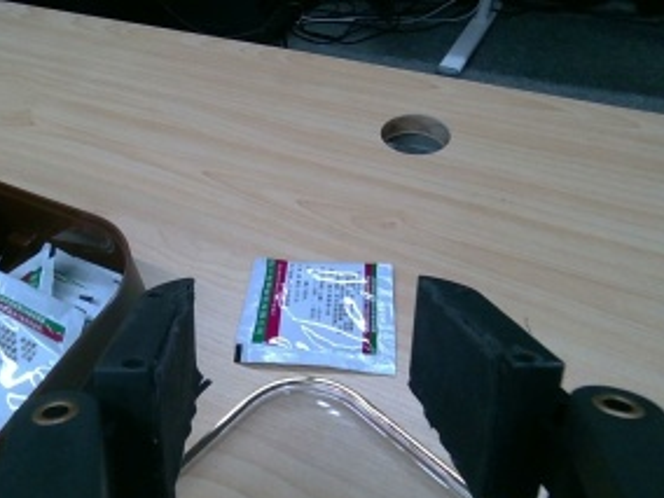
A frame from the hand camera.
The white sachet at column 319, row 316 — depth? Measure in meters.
0.28 meters
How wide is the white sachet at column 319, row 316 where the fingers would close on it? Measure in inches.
3 inches
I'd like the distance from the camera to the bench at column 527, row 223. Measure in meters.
0.31 meters
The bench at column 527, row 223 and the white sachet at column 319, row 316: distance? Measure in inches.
6 inches
